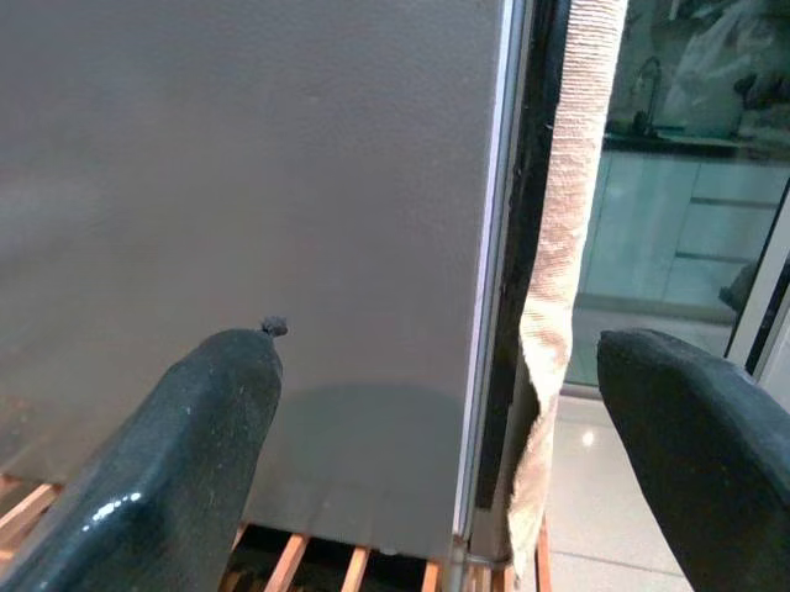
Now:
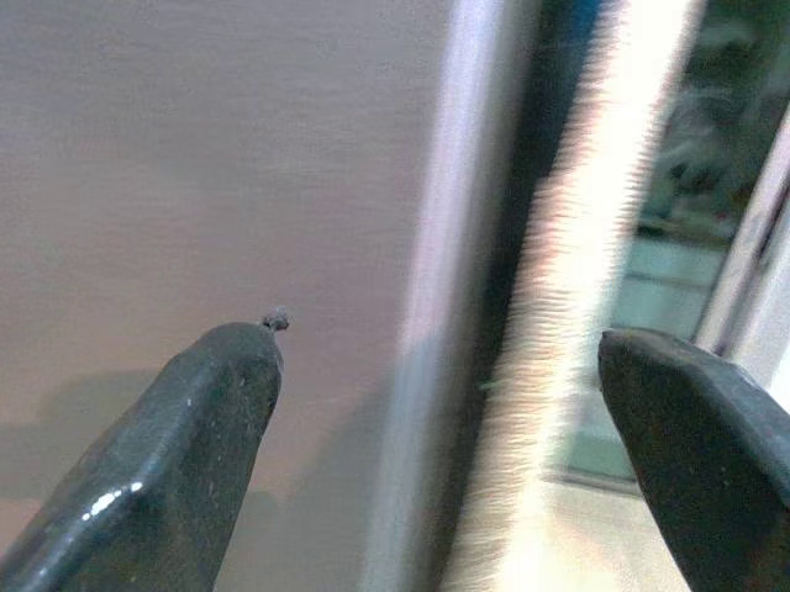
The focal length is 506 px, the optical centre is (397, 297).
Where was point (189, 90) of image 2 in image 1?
out of view
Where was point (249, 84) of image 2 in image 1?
out of view
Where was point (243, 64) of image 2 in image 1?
out of view
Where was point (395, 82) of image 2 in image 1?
out of view
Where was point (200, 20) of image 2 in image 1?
out of view
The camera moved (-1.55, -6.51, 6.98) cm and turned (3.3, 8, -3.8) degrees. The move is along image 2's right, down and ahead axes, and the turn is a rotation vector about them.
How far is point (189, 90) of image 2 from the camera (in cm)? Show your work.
Match in image 1: out of view, so can't triangulate
Estimated depth: about 12.1 cm
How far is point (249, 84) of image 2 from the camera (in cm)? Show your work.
Match in image 1: out of view, so can't triangulate
Estimated depth: about 12.0 cm
